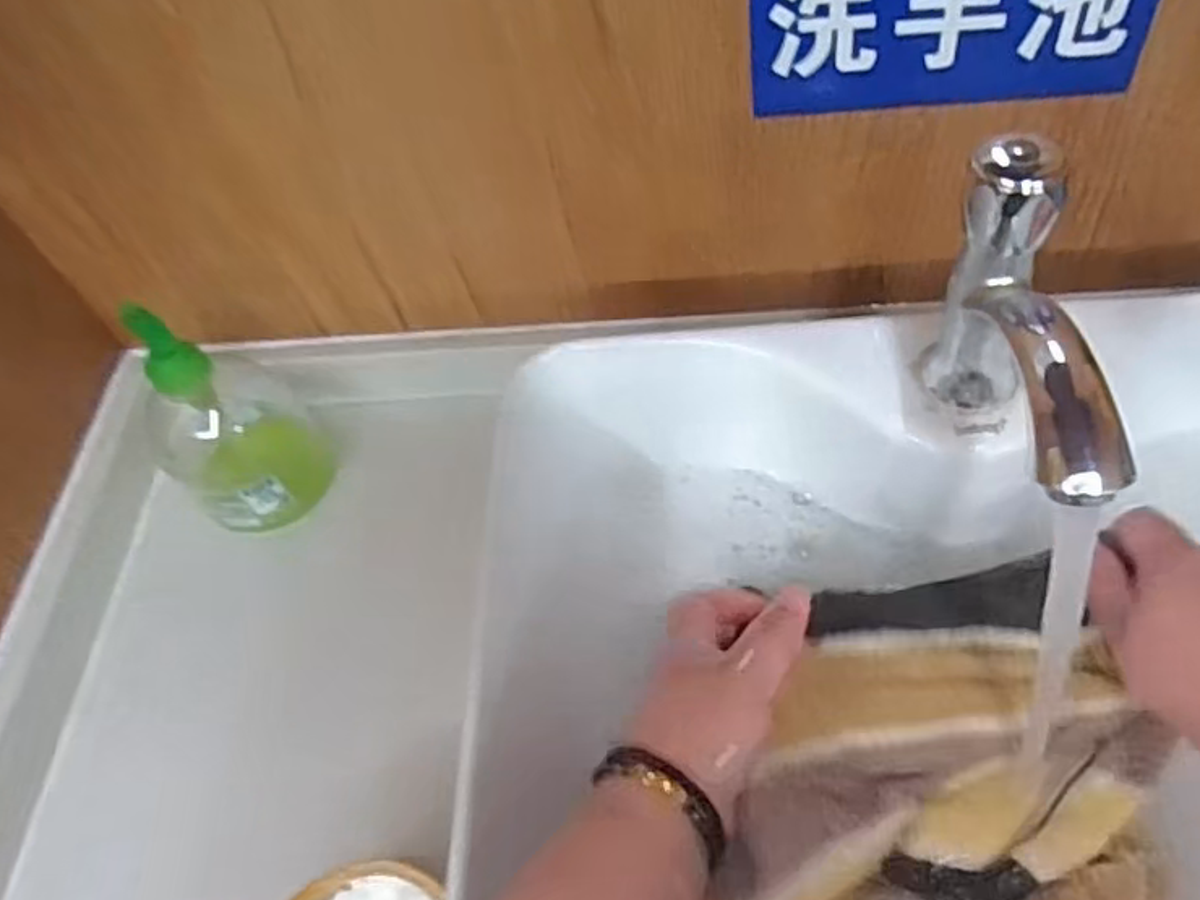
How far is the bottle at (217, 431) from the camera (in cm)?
54.1
